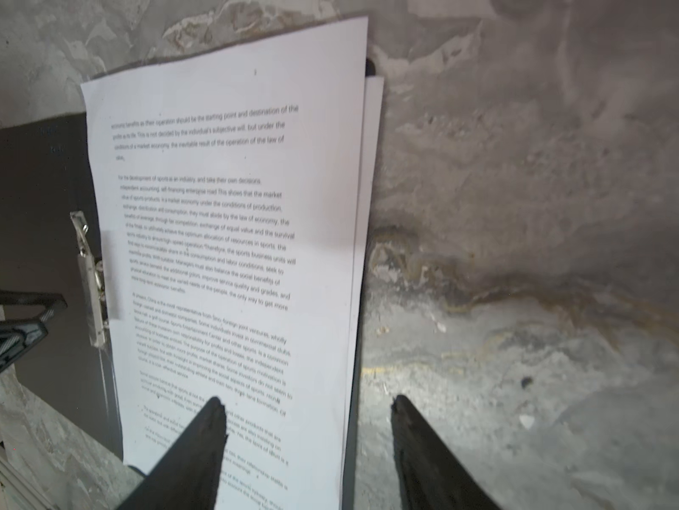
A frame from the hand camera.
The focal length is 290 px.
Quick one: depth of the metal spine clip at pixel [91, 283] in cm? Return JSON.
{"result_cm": 22.2}
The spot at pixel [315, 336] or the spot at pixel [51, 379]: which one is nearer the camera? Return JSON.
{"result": "spot at pixel [315, 336]"}
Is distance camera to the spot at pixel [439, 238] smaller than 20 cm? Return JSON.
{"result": true}
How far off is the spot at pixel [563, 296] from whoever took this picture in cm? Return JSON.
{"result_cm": 11.5}
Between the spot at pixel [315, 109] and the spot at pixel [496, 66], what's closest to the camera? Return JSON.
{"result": "spot at pixel [496, 66]"}
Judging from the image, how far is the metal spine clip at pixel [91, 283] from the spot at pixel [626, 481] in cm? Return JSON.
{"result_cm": 33.9}
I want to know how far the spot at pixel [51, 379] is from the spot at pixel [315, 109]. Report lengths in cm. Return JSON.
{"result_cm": 42.9}
